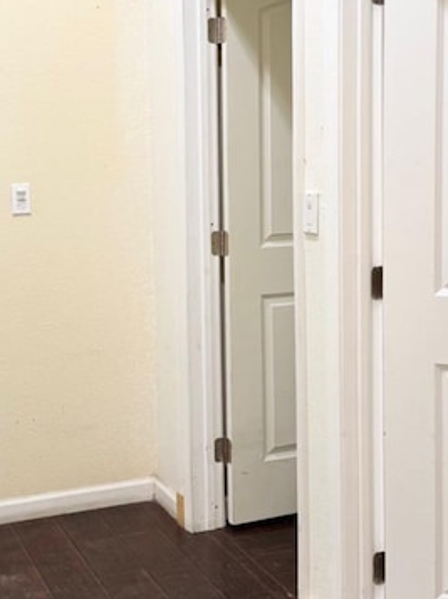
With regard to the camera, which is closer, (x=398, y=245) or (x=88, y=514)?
(x=398, y=245)

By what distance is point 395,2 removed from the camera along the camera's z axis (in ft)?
7.64

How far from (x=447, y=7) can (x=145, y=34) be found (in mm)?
1622

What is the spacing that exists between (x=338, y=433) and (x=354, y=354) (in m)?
0.21

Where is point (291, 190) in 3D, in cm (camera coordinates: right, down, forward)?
(25, -41, 349)

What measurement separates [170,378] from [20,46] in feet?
4.50

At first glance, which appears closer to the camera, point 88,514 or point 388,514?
point 388,514

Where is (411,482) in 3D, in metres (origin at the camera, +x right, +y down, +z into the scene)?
(0.48, 0.46, 2.50)

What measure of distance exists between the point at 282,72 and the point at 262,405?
1228mm

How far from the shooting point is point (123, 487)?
381cm

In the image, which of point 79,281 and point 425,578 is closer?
point 425,578

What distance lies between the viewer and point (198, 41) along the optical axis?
329cm

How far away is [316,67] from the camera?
248 cm

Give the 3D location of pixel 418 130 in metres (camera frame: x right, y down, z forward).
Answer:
(0.48, -0.42, 2.35)

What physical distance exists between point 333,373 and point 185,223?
43.3 inches

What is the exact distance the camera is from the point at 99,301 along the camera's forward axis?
3.70 m

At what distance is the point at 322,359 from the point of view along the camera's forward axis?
2.57 meters

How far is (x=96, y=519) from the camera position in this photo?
3673mm

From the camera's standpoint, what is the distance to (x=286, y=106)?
343 cm

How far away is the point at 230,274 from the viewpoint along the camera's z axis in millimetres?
3431

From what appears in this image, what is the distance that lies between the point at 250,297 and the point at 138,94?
92 cm
